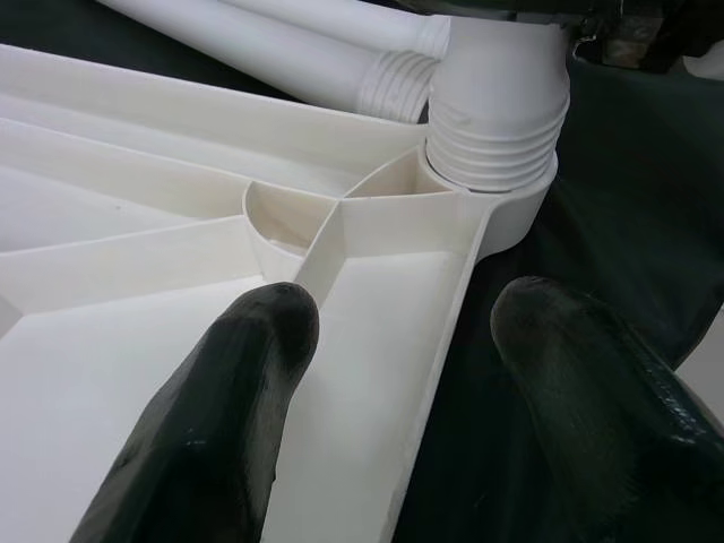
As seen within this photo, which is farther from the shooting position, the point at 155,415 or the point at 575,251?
the point at 575,251

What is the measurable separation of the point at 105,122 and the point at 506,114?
25.7 centimetres

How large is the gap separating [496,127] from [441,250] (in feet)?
0.197

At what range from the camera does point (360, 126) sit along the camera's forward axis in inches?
9.27

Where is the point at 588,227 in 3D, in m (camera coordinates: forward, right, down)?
(0.246, 0.118, -0.022)

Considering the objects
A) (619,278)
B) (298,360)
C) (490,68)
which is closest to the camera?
(298,360)

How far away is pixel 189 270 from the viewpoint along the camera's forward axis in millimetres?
200

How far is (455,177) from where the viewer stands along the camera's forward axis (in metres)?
0.195

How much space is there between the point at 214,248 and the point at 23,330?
0.094m

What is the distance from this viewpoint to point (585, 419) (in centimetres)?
6.8

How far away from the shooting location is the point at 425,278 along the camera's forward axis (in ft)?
0.658

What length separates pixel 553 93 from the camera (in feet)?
0.550

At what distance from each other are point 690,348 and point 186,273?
0.748ft

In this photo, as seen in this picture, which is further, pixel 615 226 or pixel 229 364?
pixel 615 226

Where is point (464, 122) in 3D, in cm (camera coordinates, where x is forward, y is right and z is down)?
(17.6, 3.7, -5.6)

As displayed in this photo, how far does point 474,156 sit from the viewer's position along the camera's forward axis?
0.601 ft

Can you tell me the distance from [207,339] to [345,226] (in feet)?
0.432

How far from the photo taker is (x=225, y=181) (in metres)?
0.209

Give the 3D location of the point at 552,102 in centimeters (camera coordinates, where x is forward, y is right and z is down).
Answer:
(16.9, 6.8, -6.2)

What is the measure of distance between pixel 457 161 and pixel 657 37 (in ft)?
0.259

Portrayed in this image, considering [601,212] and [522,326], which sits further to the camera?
[601,212]

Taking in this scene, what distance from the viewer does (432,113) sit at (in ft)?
0.632

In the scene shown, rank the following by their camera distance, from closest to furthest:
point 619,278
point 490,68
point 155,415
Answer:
point 155,415 → point 490,68 → point 619,278
